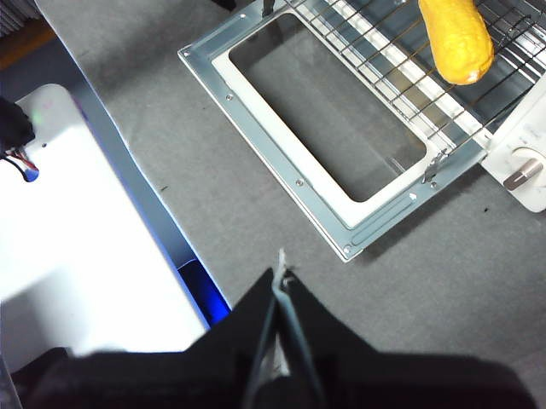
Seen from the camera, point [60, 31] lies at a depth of 50.2 cm.
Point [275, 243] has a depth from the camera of 38.9 cm.
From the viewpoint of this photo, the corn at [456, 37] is 29.7 cm away.
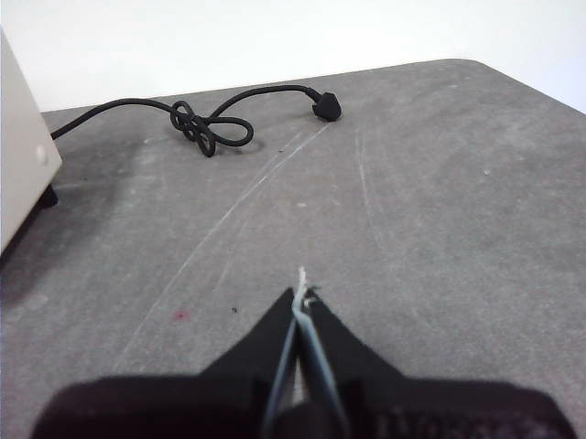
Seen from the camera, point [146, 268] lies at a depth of 32.5 cm.
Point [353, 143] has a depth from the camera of 48.3 cm.
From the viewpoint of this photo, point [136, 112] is 63.0 cm away.
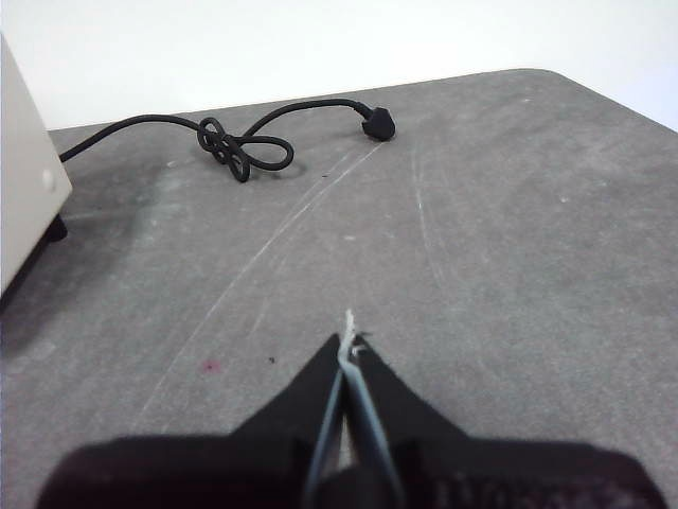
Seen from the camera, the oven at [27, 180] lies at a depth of 35.4 cm.
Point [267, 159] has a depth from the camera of 52.1 cm.
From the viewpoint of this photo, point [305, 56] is 67.9 cm away.
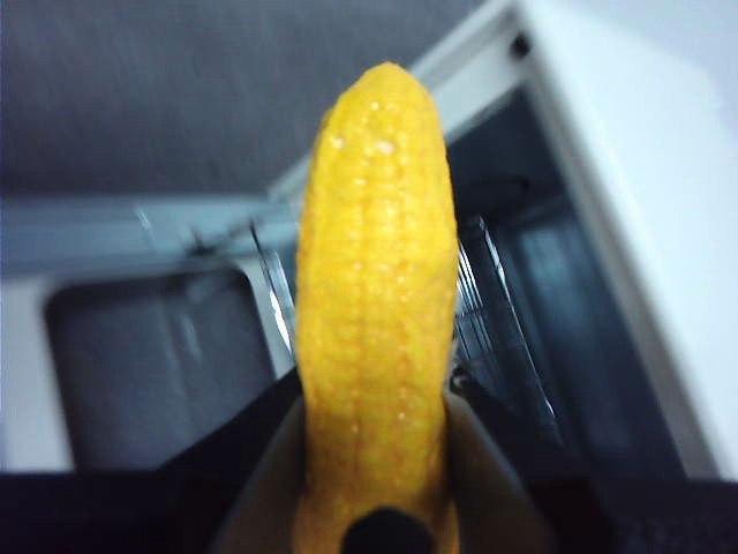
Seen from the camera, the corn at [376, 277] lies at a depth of 9.6 cm.
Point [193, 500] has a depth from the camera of 6.1 cm.
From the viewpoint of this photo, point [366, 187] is 9.7 cm away.
